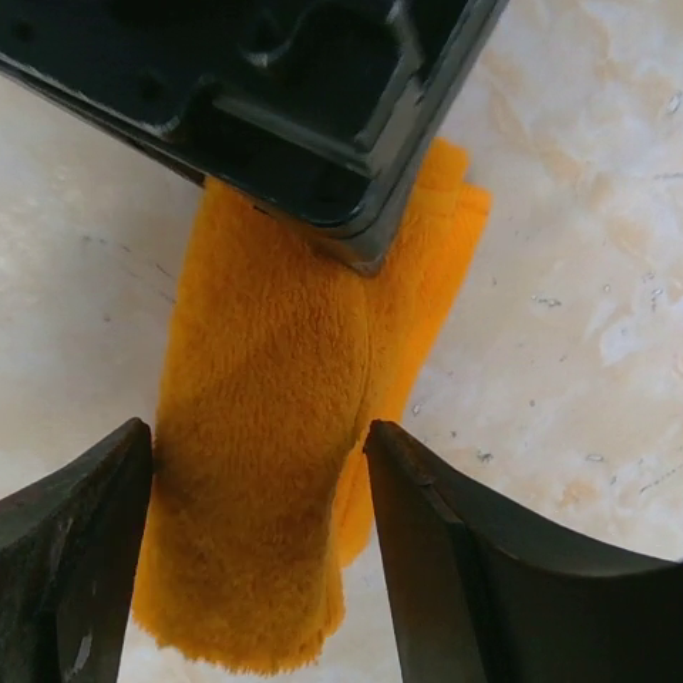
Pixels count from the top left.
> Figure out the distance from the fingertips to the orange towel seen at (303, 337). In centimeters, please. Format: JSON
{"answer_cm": 3.3}
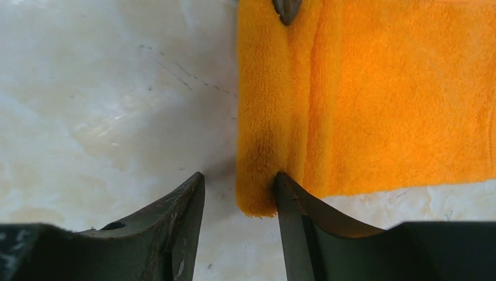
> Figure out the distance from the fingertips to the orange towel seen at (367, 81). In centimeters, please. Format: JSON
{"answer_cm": 9.5}
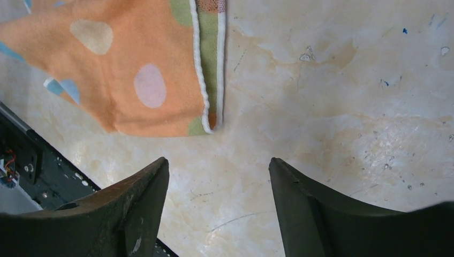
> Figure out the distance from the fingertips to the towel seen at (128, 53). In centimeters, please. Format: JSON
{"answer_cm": 17.7}
